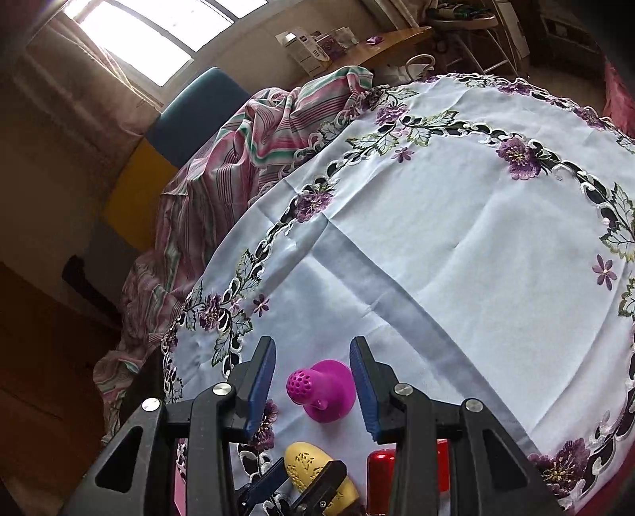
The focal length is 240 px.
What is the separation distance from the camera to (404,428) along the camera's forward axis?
0.192 ft

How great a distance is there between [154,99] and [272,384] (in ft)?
4.147

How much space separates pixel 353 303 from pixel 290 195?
0.787 feet

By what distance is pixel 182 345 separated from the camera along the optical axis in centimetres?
39.3

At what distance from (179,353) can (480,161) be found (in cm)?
54.3

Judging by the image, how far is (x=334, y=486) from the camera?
0.402 feet

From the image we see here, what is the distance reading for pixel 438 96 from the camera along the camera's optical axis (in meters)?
0.279

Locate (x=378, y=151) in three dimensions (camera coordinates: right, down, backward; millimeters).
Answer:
(91, -174, -297)

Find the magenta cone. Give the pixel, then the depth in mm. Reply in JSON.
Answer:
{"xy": [319, 390], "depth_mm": 173}

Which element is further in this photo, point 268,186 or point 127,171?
point 127,171

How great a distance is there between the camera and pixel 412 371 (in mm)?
164

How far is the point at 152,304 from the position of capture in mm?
621

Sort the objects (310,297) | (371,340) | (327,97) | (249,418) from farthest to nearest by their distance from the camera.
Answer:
(327,97), (310,297), (371,340), (249,418)

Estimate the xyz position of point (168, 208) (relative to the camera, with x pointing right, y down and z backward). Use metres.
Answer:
(-0.448, -0.215, -0.641)

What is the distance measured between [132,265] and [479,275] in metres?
1.070

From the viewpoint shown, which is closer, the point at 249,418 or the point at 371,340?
the point at 249,418

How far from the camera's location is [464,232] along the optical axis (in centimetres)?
18.3

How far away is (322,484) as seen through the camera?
121 mm
